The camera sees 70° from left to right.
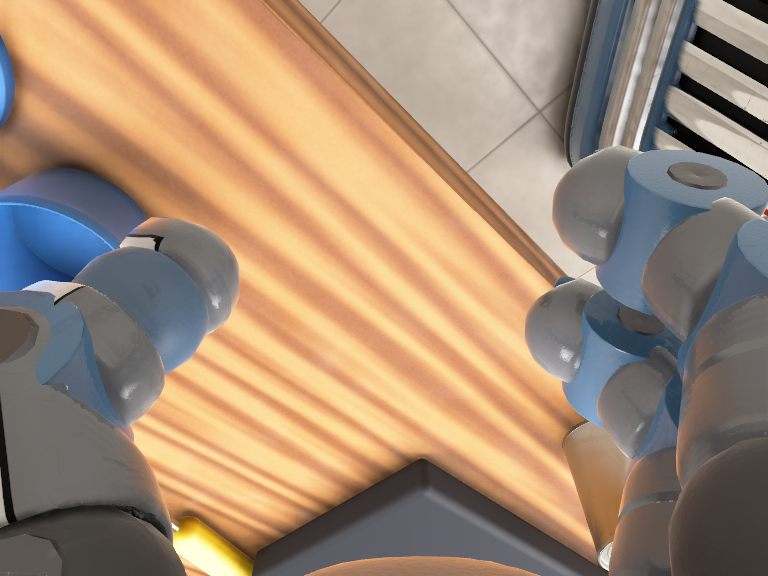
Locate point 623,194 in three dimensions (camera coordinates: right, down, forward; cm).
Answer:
(3.9, -1.5, 9.0)

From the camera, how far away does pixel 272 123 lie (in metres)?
0.27

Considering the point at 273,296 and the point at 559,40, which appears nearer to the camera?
the point at 273,296

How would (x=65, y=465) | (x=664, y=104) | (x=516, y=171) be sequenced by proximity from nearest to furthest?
1. (x=65, y=465)
2. (x=664, y=104)
3. (x=516, y=171)

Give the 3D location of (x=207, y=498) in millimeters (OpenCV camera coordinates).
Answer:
(-152, 181, 474)

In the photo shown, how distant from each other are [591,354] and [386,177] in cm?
19.9

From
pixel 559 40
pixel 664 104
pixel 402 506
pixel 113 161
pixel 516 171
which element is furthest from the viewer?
pixel 516 171

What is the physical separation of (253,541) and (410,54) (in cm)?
82.4

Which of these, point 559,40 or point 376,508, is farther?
point 559,40

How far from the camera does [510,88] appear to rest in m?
1.03

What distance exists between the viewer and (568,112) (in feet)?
3.33

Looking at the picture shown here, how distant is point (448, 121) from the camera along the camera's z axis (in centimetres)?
106.4

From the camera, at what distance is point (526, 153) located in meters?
1.11

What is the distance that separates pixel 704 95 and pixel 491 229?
2.050 ft

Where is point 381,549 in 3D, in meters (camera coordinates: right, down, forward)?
(-0.002, 0.222, 0.468)

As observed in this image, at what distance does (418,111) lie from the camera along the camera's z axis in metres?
1.05

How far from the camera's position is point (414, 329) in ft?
1.17

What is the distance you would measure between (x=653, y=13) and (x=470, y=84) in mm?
327

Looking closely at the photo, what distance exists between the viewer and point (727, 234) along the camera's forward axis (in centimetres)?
7.6

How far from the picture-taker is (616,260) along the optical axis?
0.310ft

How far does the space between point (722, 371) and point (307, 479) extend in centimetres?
43.8

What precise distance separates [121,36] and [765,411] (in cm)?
27.4

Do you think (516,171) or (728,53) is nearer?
(728,53)
